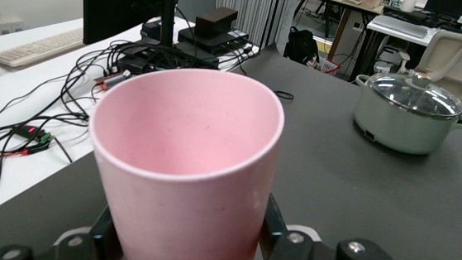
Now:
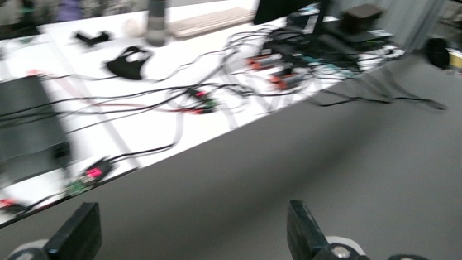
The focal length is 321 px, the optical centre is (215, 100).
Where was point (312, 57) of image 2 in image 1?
[166, 68]
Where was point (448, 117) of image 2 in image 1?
[295, 106]
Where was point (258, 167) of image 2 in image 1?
[94, 204]
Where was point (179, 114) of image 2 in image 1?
[1, 160]
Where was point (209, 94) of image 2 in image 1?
[42, 129]
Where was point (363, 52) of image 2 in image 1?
[222, 54]
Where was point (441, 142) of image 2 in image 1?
[289, 130]
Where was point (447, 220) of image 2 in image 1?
[291, 209]
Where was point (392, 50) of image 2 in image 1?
[249, 49]
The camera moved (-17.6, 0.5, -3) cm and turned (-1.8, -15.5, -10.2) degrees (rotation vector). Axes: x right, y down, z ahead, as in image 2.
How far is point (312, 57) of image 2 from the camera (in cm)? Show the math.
In image 1: (166, 68)
Lens distortion: small
With the camera's turn undone = (166, 68) rotated by (1.8, 15.5, 10.2) degrees = (260, 57)
Disparity in x = 260 − 312 = -52 px
Pixels from centre = 260 − 215 = 45 px
Depth = (focal length × move right − pixels from centre × move ahead) / disparity = (321 × (-17.6) − 45 × (-3)) / (-52) = (-5649.6 − (-135)) / (-52) = -5514.6 / (-52) = 106.1 cm
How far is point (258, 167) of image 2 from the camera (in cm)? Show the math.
In image 1: (94, 204)
Lens distortion: small
With the camera's turn undone = (94, 204) rotated by (1.8, 15.5, 10.2) degrees = (172, 173)
Disparity in x = 172 − 258 = -86 px
Pixels from centre = 172 − 215 = -43 px
Depth = (focal length × move right − pixels from centre × move ahead) / disparity = (321 × (-17.6) − (-43) × (-3)) / (-86) = (-5649.6 − 129) / (-86) = -5778.6 / (-86) = 67.2 cm
